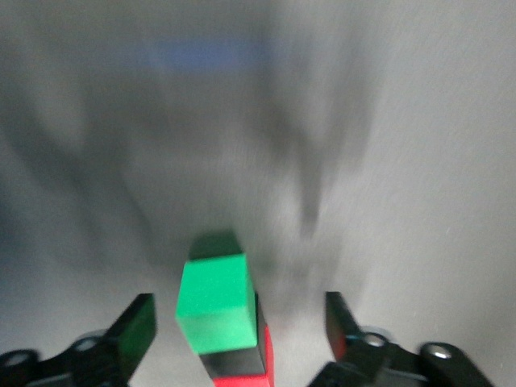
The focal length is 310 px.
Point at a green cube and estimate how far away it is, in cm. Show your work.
Position in the image: (215, 312)
Endpoints: (208, 258), (221, 350)
Size in pixels = √((221 − 208)² + (350 − 258)²) = 93 px
Real size ≈ 4.6 cm
Distance = focal length × real size ÷ size in pixels = 310 × 4.6 ÷ 93 = 15.3 cm
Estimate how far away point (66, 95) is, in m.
0.123
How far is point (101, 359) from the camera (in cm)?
10.0
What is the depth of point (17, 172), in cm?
14.3
